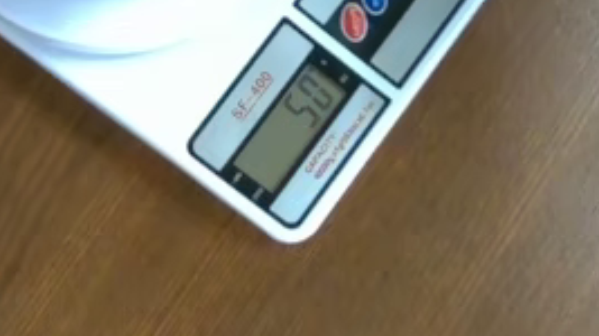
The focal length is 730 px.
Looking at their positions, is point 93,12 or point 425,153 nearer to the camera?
point 93,12

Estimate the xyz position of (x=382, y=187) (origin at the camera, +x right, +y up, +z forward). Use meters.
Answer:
(0.035, -0.009, 0.314)

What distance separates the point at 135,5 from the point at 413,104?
12.4 centimetres

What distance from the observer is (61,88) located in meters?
0.31

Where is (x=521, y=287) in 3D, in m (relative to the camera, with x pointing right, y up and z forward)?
(0.094, -0.052, 0.312)

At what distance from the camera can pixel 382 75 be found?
11.99 inches

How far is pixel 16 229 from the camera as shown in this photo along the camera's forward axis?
300mm

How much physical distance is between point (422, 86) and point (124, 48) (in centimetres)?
12.8

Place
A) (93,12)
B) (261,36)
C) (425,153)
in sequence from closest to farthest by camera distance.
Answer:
(93,12), (261,36), (425,153)

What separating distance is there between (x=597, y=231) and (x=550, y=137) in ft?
0.15

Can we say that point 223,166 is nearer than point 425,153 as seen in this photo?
Yes

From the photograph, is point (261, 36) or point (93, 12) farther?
point (261, 36)

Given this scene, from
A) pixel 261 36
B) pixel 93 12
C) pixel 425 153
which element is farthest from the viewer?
pixel 425 153

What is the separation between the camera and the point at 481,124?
0.32 meters

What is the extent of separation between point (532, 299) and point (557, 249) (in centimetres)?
2.4

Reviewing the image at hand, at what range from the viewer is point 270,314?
0.30 meters

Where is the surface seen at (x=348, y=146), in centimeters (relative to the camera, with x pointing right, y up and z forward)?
(2.0, 0.8, 29.9)

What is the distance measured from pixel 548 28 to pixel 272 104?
13.1 centimetres

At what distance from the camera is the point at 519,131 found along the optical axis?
0.32 m

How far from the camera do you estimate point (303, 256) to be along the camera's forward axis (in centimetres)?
30.7

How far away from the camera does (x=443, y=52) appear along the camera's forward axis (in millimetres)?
310

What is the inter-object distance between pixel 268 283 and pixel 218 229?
0.101 feet

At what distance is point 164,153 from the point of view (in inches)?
11.33
